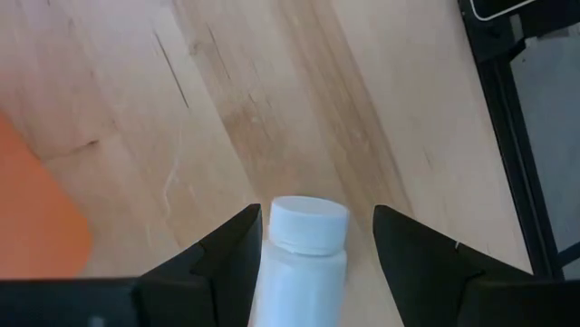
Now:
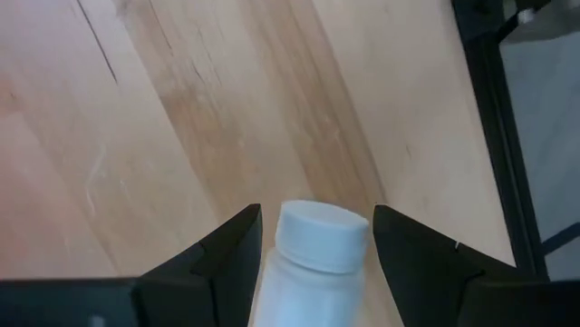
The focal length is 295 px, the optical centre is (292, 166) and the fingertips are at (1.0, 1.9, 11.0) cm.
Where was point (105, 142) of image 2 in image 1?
[178, 155]
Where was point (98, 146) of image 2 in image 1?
[173, 159]
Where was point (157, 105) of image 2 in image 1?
[219, 126]
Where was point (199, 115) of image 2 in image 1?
[253, 133]
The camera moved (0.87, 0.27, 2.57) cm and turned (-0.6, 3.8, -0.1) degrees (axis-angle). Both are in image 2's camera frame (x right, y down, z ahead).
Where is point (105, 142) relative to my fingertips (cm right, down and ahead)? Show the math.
Same point in image 1: (178, 155)
Lens distortion: small
Corrected for the turn = (178, 155) rotated by (0.6, -3.8, 0.1) degrees = (155, 151)
Parallax in x = 155 − 105 = 50 px
Pixels from centre = 155 − 292 = -137 px
Depth = (focal length × move right − pixels from centre × move ahead) ÷ parallax = (295 × 0.87 − (-137) × 2.57) ÷ 50 = (256.65 − (-352.09)) ÷ 50 = 608.74 ÷ 50 = 12.2 cm
Right of the camera = (x − centre x) × depth ÷ focal length = (105 − 292) × 12.2 ÷ 295 = -7.7 cm
Down from the camera = (y − centre y) × depth ÷ focal length = (142 − 166) × 12.2 ÷ 295 = -1.0 cm
From the fingertips = (right, down, depth) − fingertips = (-7.7, -1.0, 12.2) − (1.0, 1.9, 11.0) = (-8.7, -2.9, 1.2) cm
If I closed now, would that point be between the fingertips? no
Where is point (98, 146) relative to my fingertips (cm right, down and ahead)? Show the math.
Same point in image 1: (173, 159)
Lens distortion: small
Corrected for the turn = (173, 159) rotated by (0.6, -3.8, 0.1) degrees = (150, 155)
Parallax in x = 150 − 98 = 52 px
Pixels from centre = 150 − 292 = -142 px
Depth = (focal length × move right − pixels from centre × move ahead) ÷ parallax = (295 × 0.87 − (-142) × 2.57) ÷ 52 = (256.65 − (-364.94)) ÷ 52 = 621.59 ÷ 52 = 12.0 cm
Right of the camera = (x − centre x) × depth ÷ focal length = (98 − 292) × 12.0 ÷ 295 = -7.9 cm
Down from the camera = (y − centre y) × depth ÷ focal length = (146 − 166) × 12.0 ÷ 295 = -0.8 cm
From the fingertips = (right, down, depth) − fingertips = (-7.9, -0.8, 12.0) − (1.0, 1.9, 11.0) = (-8.9, -2.7, 1.0) cm
If I closed now, would that point be between the fingertips? no
